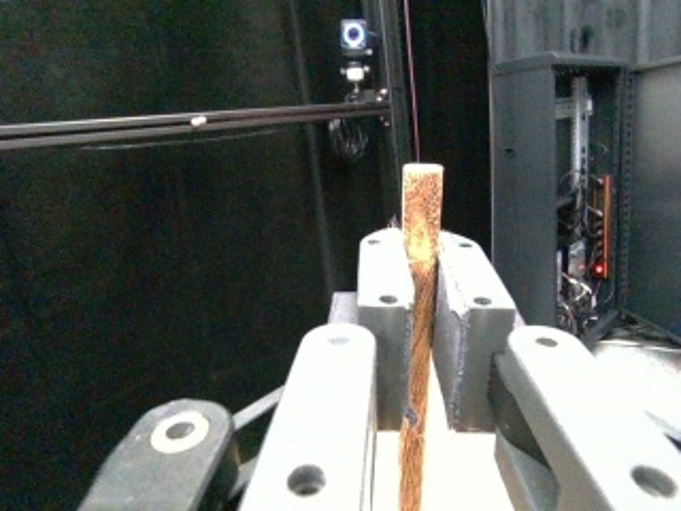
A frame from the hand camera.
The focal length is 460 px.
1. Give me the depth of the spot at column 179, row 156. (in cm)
106.6 centimeters
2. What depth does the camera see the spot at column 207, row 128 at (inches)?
41.2 inches
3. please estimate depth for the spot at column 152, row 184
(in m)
1.035 meters
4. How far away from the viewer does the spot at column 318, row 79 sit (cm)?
132.1 centimeters
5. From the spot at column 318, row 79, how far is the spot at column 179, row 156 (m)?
0.479 meters
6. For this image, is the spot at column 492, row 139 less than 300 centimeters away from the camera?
Yes
